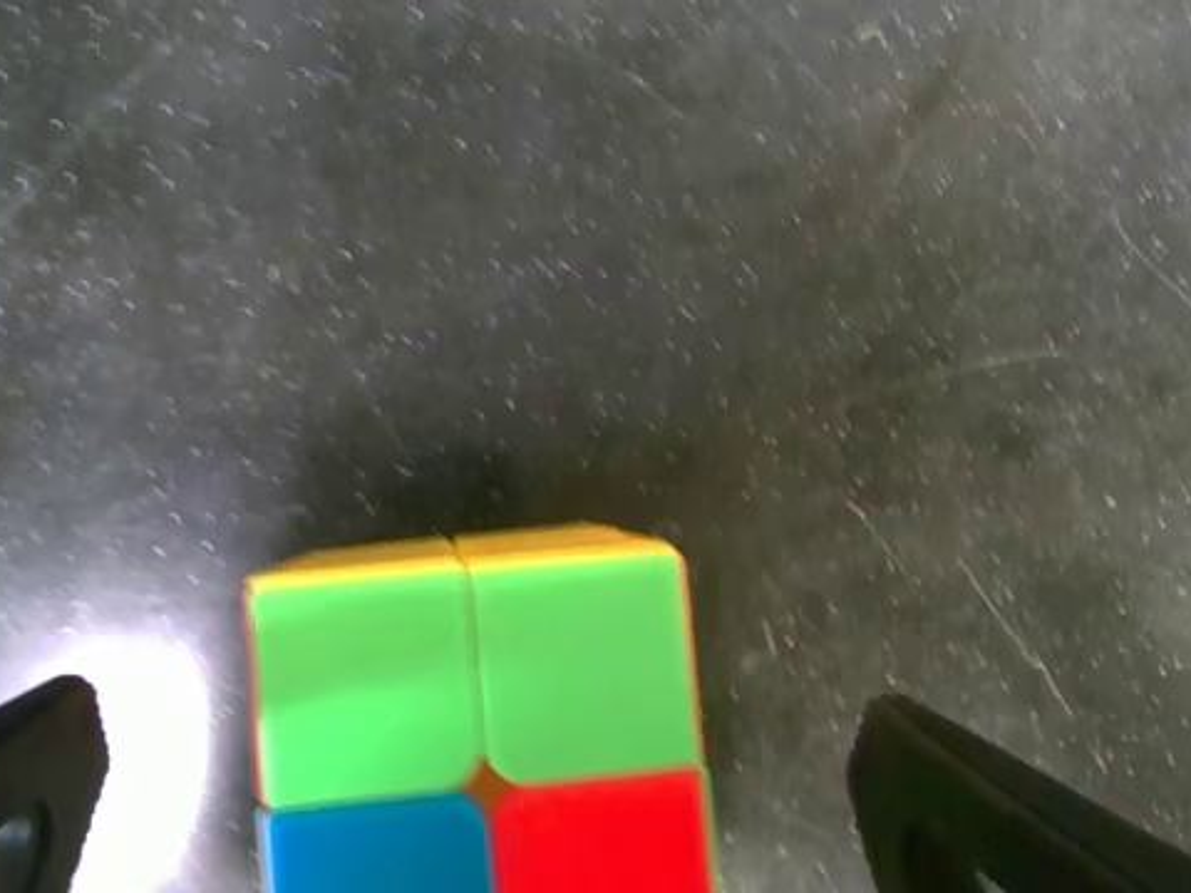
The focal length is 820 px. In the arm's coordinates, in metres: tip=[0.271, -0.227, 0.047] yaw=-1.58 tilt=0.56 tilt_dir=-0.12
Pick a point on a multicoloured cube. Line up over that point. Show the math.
Multicoloured cube: at (480, 767)
Spot straight below the gripper: (482, 703)
Gap right in the picture ≈ -0.001 m
Gap up in the picture ≈ -0.005 m
Picture right, in the arm's axes = (cos(yaw), sin(yaw)) = (cos(-1.58), sin(-1.58)) = (-0.009, -1.000)
Picture up, in the arm's axes = (-sin(yaw), cos(yaw)) = (1.000, -0.009)
Move = gap right × picture right + gap up × picture up = -0.001 × (-0.009, -1.000) + (-0.005) × (1.000, -0.009) = (-0.005, 0.001) m
Goal = tip + move = (0.271, -0.227) + (-0.005, 0.001) = (0.266, -0.226) m
Distance to move = √((-0.005)² + 0.001²) = 0.005 m
Lined up before moving (within 0.02 m)? 0.005 < 0.02, so yes
